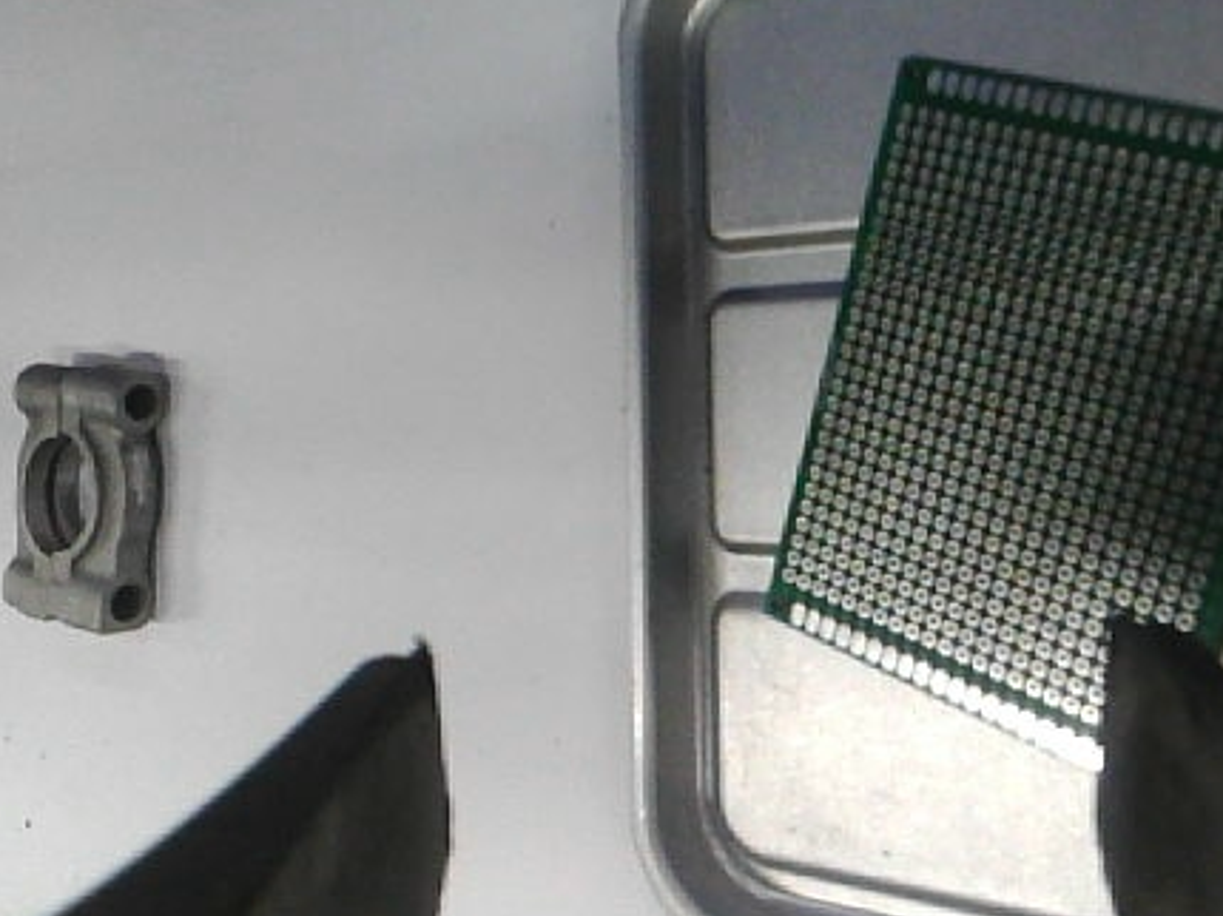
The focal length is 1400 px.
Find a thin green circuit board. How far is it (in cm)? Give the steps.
Pixel: (1087, 288)
Edge pixels: (982, 715), (1140, 100)
Span in pixels = √((1140 - 982)² + (715 - 100)²) = 635 px
Real span ≈ 8.0 cm
Distance from the camera = focal length × real span / span in pixels = 1400 × 8.0 / 635 = 17.6 cm
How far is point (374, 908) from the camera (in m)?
0.097
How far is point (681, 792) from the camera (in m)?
0.205
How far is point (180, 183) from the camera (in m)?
0.285
